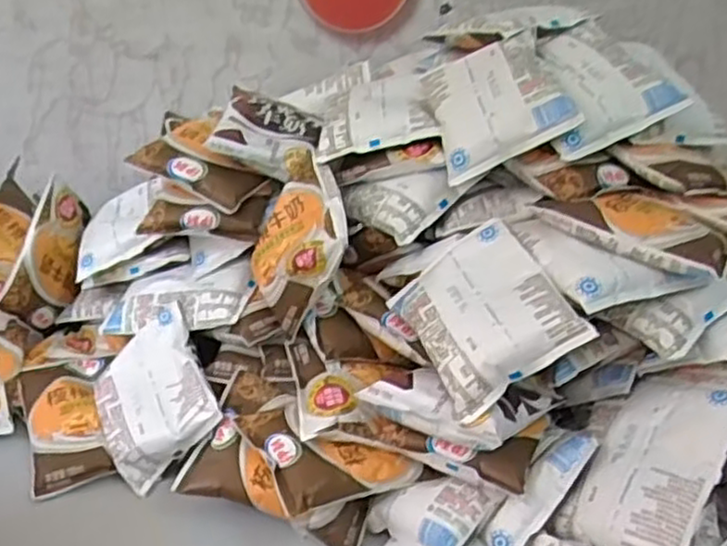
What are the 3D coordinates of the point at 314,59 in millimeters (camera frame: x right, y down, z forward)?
(-49, -213, 739)

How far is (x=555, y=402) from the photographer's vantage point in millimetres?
504

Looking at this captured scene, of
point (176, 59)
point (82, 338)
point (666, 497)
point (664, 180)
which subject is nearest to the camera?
point (666, 497)

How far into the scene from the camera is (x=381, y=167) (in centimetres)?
55.7

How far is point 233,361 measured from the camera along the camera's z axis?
558mm

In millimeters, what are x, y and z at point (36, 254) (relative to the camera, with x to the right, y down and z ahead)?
(-271, -15, 611)

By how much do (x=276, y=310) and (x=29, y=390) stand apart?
0.682 ft

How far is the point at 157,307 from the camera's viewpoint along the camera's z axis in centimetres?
58.2

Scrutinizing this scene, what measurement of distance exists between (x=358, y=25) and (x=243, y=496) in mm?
479

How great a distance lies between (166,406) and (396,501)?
6.93 inches

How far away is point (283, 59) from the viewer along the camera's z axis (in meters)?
0.730

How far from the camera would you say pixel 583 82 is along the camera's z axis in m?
0.522

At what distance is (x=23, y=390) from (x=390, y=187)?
321 mm

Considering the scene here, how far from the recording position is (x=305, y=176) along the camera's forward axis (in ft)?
1.811

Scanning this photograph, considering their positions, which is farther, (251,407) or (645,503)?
(251,407)

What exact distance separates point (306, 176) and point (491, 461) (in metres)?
0.246

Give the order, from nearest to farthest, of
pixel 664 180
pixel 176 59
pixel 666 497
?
1. pixel 666 497
2. pixel 664 180
3. pixel 176 59

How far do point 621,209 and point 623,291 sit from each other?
2.36 inches

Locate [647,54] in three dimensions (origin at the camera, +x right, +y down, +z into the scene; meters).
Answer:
(0.222, -0.170, 0.577)

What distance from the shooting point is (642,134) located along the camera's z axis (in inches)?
20.45

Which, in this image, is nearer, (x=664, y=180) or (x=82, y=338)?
(x=664, y=180)

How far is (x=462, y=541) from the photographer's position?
43.7cm
